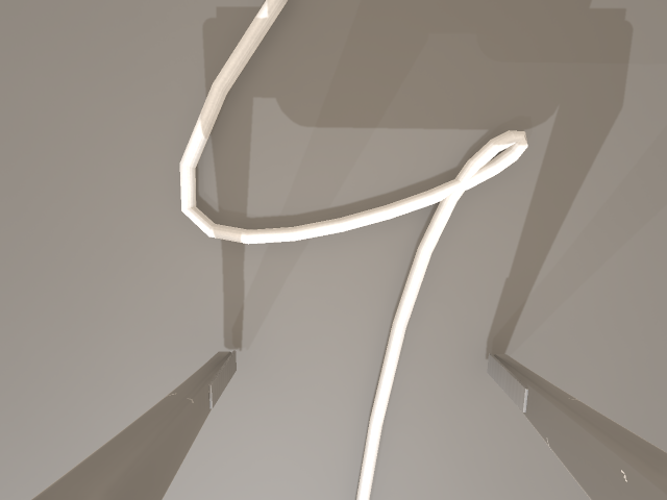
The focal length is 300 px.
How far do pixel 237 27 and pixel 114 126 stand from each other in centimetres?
6.1

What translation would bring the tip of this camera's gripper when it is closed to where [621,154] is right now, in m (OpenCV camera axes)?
(0.097, -0.082, -0.010)

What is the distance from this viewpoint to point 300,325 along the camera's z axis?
0.125 metres

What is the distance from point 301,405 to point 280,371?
18 millimetres

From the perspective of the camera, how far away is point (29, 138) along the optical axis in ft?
0.385

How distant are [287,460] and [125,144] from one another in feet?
0.496

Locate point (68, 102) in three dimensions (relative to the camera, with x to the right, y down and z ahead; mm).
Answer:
(-103, -57, 115)

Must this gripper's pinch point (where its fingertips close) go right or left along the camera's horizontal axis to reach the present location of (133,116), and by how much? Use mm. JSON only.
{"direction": "left", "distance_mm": 89}

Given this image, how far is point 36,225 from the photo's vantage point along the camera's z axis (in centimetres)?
12.2

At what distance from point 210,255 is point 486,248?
0.112m

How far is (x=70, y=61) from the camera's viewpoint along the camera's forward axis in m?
0.113

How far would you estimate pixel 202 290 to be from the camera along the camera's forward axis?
0.124 meters

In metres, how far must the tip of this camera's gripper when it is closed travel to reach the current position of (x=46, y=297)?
0.137

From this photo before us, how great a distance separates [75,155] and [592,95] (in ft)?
0.653

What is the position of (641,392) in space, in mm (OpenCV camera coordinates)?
(130, 60, 125)

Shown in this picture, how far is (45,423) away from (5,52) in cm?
15.6

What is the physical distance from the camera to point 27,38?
11.2 cm

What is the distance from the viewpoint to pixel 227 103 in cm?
11.3

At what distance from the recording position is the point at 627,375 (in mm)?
124

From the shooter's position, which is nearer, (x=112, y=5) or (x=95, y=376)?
(x=112, y=5)

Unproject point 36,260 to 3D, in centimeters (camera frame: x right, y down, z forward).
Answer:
(-12.5, 0.5, 12.5)

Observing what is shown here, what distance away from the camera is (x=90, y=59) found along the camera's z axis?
0.370 ft
